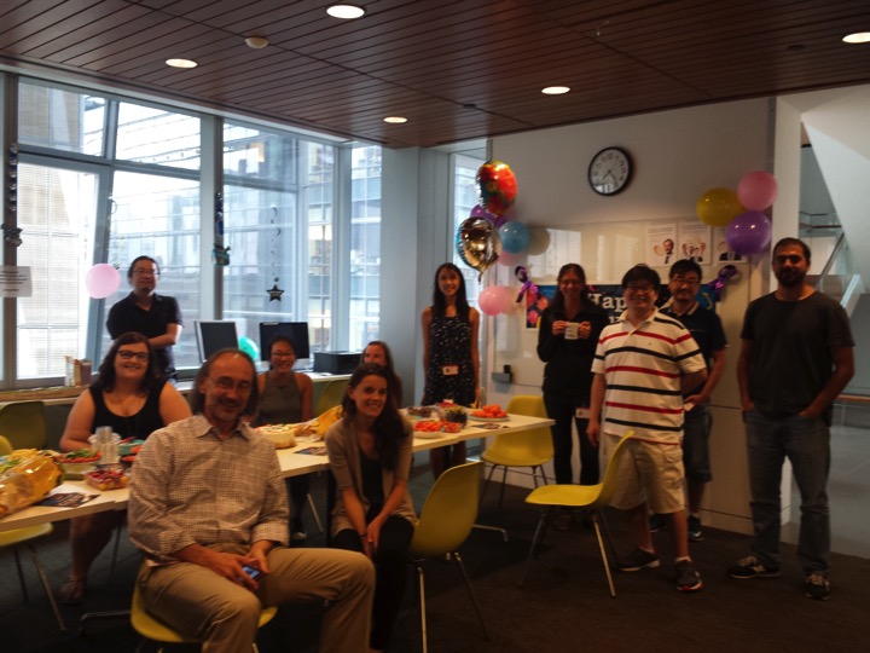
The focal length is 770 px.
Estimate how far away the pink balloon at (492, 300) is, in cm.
630.1
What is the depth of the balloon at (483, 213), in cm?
638.3
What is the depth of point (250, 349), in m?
7.043
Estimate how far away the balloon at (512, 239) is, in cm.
622.3
